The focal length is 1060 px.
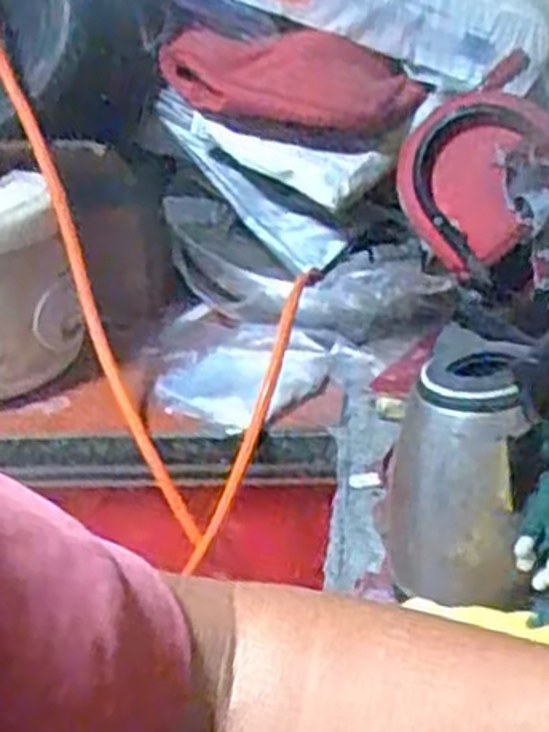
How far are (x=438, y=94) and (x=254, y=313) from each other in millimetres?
340

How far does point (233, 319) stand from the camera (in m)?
1.306

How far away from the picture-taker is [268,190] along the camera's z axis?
4.148 feet

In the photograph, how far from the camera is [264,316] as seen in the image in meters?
1.282

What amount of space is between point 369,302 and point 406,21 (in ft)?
1.198

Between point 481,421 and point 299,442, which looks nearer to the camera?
point 481,421

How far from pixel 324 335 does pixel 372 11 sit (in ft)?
1.287

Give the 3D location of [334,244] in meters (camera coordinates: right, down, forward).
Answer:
(0.071, -0.144, 1.252)

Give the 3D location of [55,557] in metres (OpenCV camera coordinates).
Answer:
(-0.060, 0.052, 0.296)

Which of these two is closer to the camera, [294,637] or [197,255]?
[294,637]

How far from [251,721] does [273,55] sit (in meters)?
1.031

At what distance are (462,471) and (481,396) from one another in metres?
0.058

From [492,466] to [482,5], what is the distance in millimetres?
710

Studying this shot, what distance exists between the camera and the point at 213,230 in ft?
4.483

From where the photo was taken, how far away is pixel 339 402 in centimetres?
113.4

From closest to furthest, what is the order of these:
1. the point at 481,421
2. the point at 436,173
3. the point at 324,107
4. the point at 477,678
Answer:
1. the point at 477,678
2. the point at 481,421
3. the point at 436,173
4. the point at 324,107

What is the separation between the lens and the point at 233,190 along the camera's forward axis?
1317mm

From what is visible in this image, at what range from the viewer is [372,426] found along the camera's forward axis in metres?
1.085

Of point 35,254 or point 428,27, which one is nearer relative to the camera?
point 35,254

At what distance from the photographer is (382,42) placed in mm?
1285

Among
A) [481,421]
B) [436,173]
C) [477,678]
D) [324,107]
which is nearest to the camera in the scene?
[477,678]

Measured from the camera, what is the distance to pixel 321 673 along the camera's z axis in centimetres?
33.0

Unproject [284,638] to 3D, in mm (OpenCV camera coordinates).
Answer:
(3, 87, 342)
